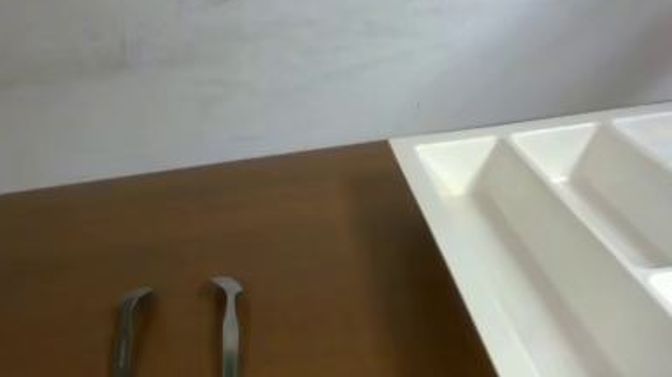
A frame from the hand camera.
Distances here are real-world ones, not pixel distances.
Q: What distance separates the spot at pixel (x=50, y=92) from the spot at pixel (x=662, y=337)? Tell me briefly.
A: That's roughly 56.2 centimeters.
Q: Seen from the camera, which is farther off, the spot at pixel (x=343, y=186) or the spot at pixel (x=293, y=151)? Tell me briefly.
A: The spot at pixel (x=293, y=151), by depth.
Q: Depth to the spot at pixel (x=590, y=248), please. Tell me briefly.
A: About 35.7 centimeters.
